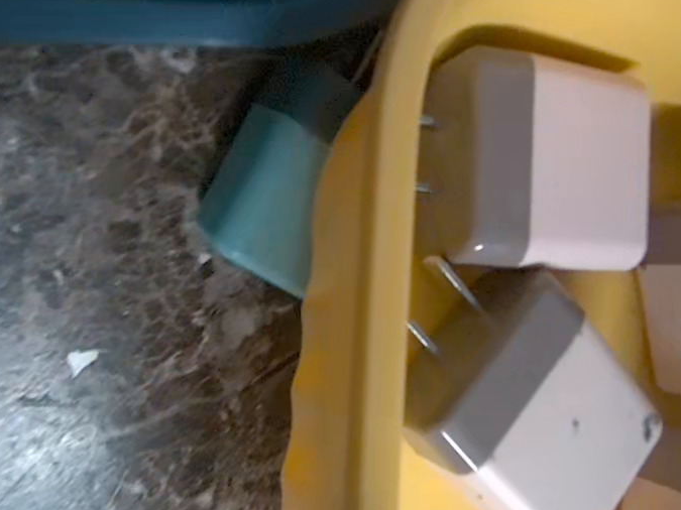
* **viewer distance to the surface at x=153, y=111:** 0.160 m.
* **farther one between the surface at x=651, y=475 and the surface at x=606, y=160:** The surface at x=651, y=475.
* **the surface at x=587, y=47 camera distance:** 0.137 m.
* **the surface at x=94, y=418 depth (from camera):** 0.177 m.
